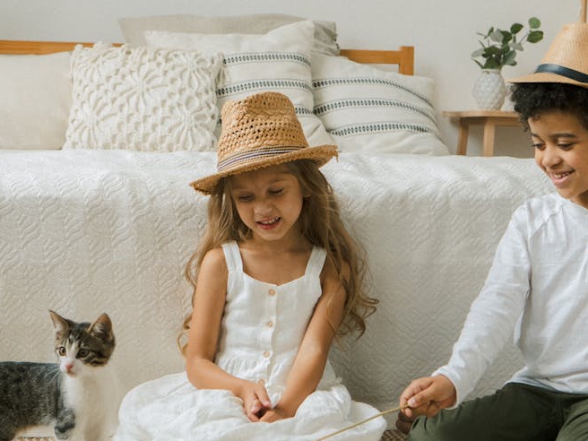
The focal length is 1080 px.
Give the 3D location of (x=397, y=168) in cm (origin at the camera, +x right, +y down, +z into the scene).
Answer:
(21, -10, 216)

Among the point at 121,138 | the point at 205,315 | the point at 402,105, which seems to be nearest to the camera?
the point at 205,315

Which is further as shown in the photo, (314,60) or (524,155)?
(524,155)

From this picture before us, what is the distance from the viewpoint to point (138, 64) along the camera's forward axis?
288cm

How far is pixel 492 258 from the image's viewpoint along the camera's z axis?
2035 mm

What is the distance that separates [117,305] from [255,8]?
2.06m

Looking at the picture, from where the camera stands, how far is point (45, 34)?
361 centimetres

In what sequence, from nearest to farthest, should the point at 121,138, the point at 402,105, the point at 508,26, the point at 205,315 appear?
the point at 205,315 < the point at 121,138 < the point at 402,105 < the point at 508,26

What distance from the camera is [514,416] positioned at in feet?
5.62

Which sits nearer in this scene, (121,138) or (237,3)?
(121,138)

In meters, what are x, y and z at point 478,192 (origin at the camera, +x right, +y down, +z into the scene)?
(0.35, -0.05, 2.06)

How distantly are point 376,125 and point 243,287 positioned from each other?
143cm

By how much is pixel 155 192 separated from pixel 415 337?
0.55 m

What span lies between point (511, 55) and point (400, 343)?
202cm

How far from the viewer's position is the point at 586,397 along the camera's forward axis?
68.0 inches

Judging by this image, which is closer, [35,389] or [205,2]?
[35,389]

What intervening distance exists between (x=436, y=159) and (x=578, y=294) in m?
0.69

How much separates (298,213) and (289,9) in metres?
2.07

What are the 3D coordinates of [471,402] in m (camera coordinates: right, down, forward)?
(0.29, 0.29, 1.73)

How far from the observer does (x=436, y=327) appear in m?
2.02

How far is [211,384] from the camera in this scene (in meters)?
1.75

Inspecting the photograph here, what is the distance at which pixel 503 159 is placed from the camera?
8.10 ft

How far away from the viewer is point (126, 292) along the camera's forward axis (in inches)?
75.0
